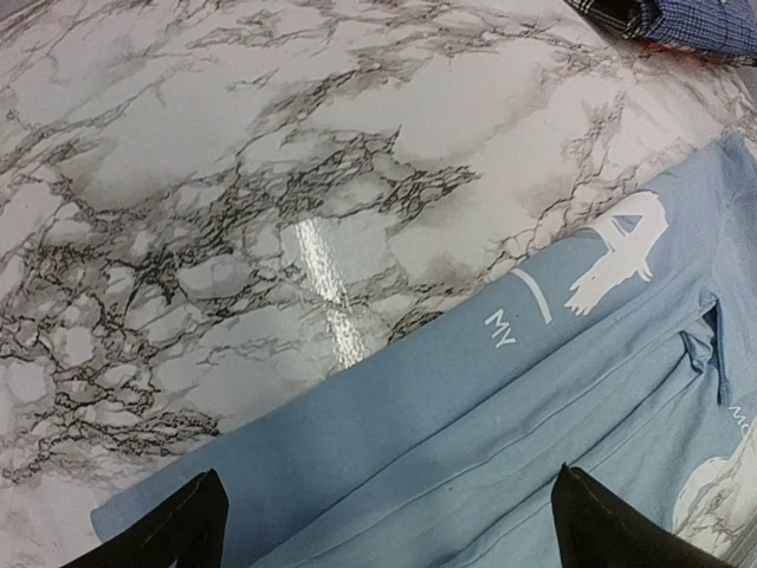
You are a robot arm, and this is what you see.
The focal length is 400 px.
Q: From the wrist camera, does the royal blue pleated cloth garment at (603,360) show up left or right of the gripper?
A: right
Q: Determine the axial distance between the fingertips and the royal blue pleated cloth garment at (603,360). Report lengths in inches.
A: around 4.6 in
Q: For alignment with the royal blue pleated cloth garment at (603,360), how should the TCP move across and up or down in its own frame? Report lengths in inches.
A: right by 5.1 in, down by 1.6 in
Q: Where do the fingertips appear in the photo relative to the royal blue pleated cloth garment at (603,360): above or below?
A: below
